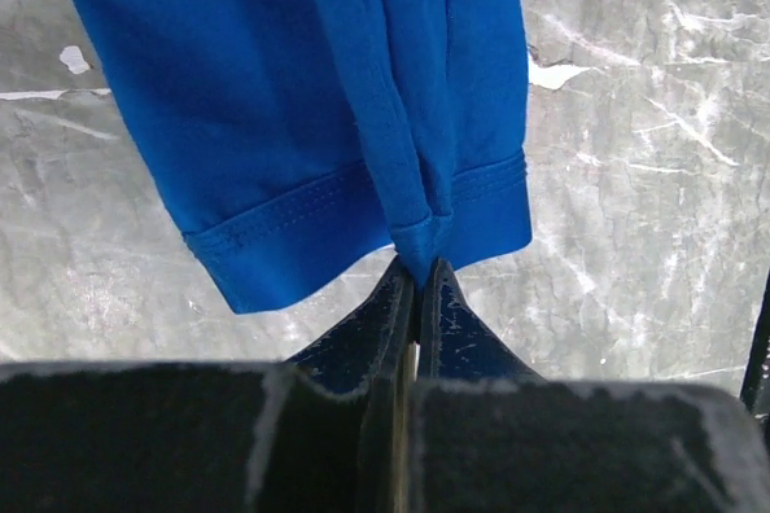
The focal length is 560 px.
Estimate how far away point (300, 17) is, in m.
0.144
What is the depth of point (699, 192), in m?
0.223
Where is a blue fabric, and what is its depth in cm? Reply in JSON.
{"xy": [300, 14], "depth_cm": 14.4}
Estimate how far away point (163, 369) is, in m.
0.035
